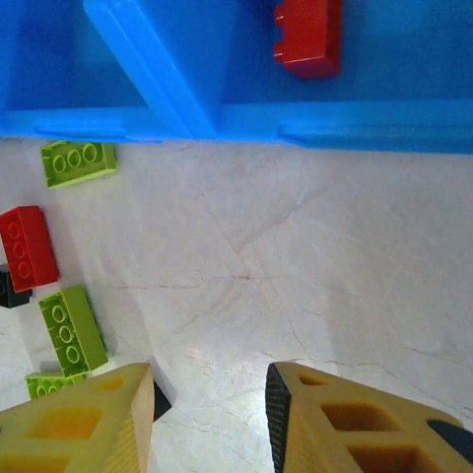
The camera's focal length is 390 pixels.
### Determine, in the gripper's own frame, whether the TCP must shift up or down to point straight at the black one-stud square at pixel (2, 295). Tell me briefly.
Shift down.

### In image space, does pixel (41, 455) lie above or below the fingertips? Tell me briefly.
Pixel (41, 455) appears below the fingertips in the frame.

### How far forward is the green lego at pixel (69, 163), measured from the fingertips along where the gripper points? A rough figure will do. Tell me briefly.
About 21 centimetres along the axis.

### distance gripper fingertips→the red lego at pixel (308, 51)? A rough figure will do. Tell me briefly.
15 centimetres.

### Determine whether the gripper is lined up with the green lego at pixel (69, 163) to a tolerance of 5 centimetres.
No.

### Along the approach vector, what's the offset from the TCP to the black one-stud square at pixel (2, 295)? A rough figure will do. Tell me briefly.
20 centimetres or so.

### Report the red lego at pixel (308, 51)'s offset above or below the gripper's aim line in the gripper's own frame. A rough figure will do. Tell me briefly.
Go 7 centimetres up.

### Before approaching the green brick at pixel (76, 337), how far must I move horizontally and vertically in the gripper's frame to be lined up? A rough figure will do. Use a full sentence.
It's 10 centimetres left and 12 centimetres down in the gripper's frame.

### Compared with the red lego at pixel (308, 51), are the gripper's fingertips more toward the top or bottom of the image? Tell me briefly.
The gripper's fingertips are closer to the bottom edge than the red lego at pixel (308, 51).

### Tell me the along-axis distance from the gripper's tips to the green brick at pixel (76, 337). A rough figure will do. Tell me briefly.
Roughly 16 centimetres ahead of the tips.

